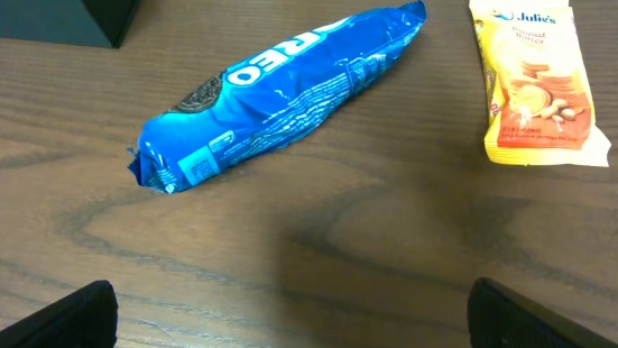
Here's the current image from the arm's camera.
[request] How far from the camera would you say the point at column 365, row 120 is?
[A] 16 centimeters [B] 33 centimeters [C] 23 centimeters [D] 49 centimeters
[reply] [C] 23 centimeters
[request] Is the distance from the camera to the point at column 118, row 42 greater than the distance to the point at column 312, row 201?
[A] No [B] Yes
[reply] [B] Yes
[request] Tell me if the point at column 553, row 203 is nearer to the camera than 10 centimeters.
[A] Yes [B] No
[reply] [B] No
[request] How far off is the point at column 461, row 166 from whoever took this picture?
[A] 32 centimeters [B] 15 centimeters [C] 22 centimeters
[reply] [C] 22 centimeters
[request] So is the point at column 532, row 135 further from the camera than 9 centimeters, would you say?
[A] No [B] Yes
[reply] [B] Yes
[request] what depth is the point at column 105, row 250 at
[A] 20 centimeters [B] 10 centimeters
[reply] [A] 20 centimeters
